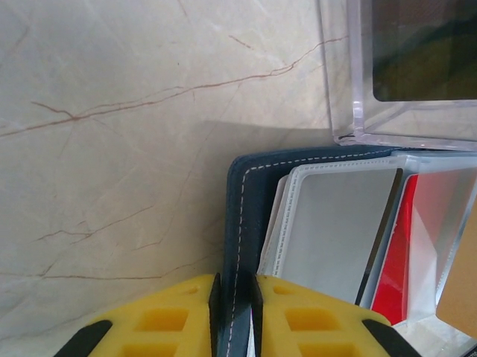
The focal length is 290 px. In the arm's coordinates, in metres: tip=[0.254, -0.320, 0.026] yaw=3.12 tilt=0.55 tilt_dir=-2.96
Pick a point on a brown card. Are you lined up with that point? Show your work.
Brown card: pixel (460, 303)
Spot straight below the gripper: (236, 289)
Error right in the picture ≈ 0.132 m
Error up in the picture ≈ -0.054 m
Picture right, in the arm's axes = (cos(yaw), sin(yaw)) = (cos(3.12), sin(3.12)) = (-1.000, 0.022)
Picture up, in the arm's axes = (-sin(yaw), cos(yaw)) = (-0.022, -1.000)
Move = error right × picture right + error up × picture up = 0.132 × (-1.000, 0.022) + (-0.054) × (-0.022, -1.000) = (-0.131, 0.057) m
Target = tip + move = (0.254, -0.320) + (-0.131, 0.057) = (0.123, -0.263) m
Distance to move = √((-0.131)² + 0.057²) = 0.143 m
Lined up (within 0.02 m)? 0.143 ≥ 0.02, so no
